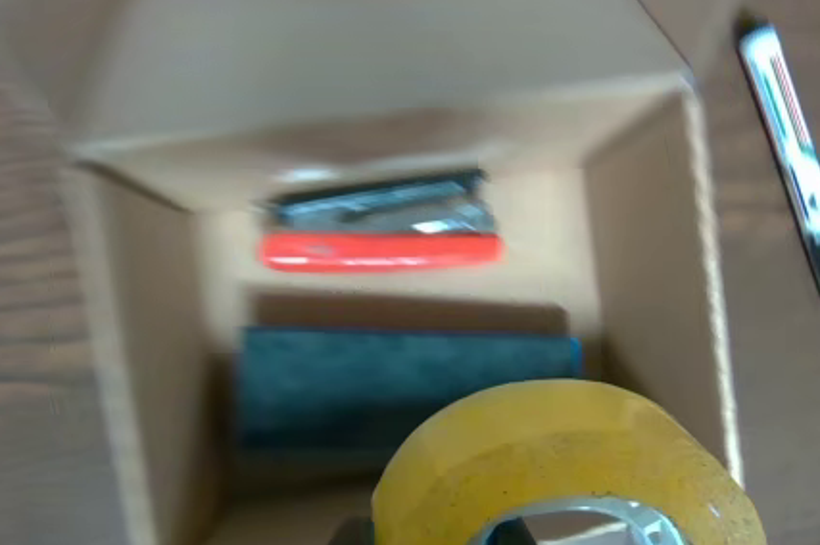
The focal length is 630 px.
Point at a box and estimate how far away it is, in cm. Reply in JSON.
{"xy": [235, 93], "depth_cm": 19.5}
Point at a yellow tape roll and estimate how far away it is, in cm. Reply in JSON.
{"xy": [538, 442], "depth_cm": 8.8}
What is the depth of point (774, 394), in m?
0.303
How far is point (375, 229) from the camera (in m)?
0.265
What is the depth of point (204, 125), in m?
0.187
